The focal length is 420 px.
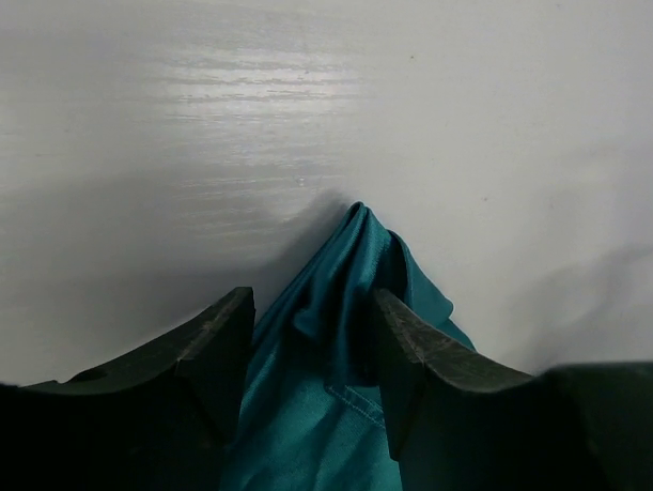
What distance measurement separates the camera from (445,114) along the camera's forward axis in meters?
0.18

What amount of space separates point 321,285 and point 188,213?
0.06 metres

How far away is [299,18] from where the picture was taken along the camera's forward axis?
0.14 metres

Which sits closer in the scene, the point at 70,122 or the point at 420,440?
the point at 420,440

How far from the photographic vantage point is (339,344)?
0.535 ft

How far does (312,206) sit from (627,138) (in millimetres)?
238

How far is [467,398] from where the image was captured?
4.9 centimetres

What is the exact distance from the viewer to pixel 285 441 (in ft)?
0.57

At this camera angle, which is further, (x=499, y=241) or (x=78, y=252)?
(x=499, y=241)

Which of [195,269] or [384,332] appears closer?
[384,332]

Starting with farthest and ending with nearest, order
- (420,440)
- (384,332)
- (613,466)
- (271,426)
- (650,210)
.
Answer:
(650,210)
(271,426)
(384,332)
(420,440)
(613,466)

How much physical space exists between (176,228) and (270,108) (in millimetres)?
52

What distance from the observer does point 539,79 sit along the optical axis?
21.0 cm

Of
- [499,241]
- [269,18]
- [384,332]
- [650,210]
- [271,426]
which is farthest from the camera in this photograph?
[650,210]

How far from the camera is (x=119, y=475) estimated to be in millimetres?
59

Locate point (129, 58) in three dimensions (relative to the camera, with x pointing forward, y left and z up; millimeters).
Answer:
(118, 56, 53)

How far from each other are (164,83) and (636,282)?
1.295 feet

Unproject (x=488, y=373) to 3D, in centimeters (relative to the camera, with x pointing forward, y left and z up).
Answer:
(7.2, -2.8, -2.2)

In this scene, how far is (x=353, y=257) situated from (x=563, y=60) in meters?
0.16

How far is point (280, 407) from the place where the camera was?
0.17 m

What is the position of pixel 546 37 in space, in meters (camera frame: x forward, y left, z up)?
(0.204, -0.108, 0.102)

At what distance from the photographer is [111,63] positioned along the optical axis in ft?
0.38

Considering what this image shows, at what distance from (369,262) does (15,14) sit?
13.2cm
